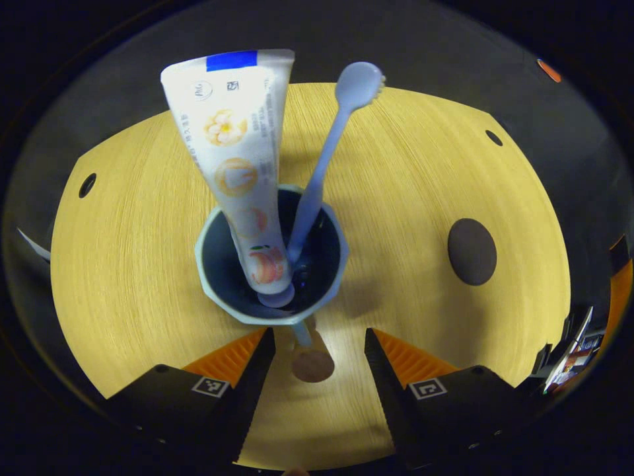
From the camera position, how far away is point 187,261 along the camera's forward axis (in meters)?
0.21

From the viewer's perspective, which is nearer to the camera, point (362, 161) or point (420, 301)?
point (420, 301)

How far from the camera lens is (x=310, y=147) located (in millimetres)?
258

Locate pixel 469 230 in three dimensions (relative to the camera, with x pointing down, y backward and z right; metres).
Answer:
(-0.014, -0.249, 0.221)

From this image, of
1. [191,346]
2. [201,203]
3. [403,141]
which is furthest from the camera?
[403,141]

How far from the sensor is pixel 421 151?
28.1cm

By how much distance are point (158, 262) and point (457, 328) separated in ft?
1.30

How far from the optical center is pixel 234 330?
192 mm

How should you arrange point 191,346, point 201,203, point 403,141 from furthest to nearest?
point 403,141
point 201,203
point 191,346

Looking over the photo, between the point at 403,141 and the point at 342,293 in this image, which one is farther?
the point at 403,141

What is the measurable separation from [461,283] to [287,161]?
11.44 inches

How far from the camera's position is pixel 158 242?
8.19 inches

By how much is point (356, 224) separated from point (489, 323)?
0.27m

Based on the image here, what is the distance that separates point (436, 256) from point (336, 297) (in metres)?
0.14

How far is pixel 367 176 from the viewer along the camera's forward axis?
0.836 ft

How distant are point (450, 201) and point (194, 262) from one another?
0.35m

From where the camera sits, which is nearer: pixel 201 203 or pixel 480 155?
pixel 201 203

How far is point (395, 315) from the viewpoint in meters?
0.21

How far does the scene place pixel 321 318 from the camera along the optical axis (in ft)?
0.67

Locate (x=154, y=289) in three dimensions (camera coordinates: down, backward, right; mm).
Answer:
(69, -192, -197)

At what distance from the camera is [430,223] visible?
246mm

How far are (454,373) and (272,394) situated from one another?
209 mm

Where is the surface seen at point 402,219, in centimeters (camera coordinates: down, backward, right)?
(-2.7, -24.3, 10.5)
